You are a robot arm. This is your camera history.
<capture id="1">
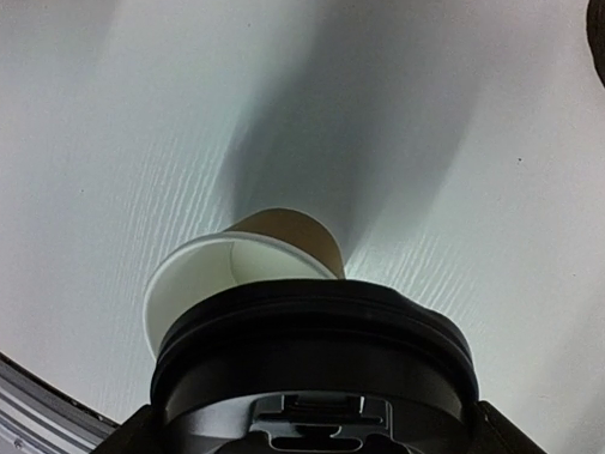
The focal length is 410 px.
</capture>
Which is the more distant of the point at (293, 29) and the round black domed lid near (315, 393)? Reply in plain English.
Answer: Between the point at (293, 29) and the round black domed lid near (315, 393), the greater distance from the camera belongs to the point at (293, 29).
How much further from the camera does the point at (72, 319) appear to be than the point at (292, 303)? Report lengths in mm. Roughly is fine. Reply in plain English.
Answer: The depth of the point at (72, 319) minus the depth of the point at (292, 303) comes out to 194 mm.
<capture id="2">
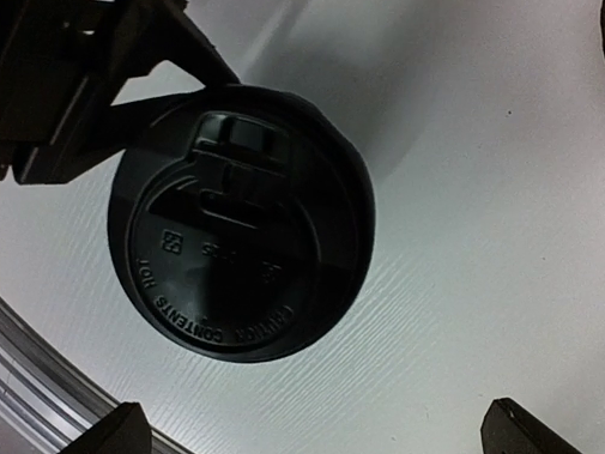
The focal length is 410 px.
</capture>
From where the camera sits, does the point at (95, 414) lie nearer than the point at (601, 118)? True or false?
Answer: false
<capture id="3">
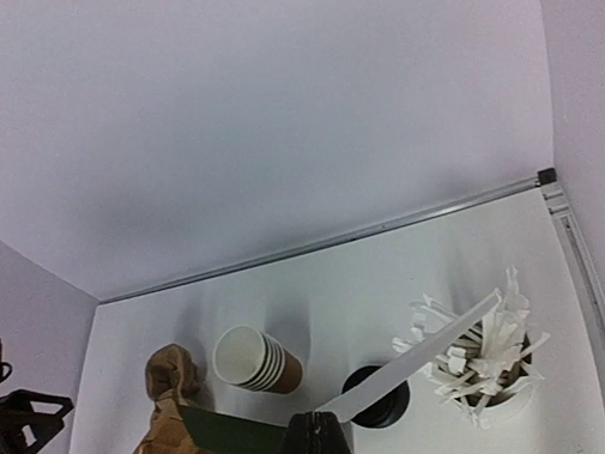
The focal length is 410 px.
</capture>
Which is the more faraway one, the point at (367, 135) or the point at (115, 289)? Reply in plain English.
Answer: Out of the point at (367, 135) and the point at (115, 289), the one further from the camera is the point at (115, 289).
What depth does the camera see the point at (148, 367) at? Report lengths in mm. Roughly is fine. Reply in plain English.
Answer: From the lens, the point at (148, 367) is about 733 mm away.
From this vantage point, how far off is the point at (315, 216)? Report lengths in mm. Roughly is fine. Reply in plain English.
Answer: The distance between the lens and the point at (315, 216) is 733 mm.
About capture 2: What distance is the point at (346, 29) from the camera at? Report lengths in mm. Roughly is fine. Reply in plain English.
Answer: From the lens, the point at (346, 29) is about 190 mm away.
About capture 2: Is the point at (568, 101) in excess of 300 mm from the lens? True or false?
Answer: false
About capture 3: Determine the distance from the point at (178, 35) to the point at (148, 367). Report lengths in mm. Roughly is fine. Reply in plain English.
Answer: The actual distance between the point at (178, 35) and the point at (148, 367) is close to 596 mm.
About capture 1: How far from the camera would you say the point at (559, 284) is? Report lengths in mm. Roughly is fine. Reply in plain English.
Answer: The camera sees the point at (559, 284) at a depth of 220 mm.
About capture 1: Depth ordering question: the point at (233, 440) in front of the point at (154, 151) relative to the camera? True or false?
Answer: true
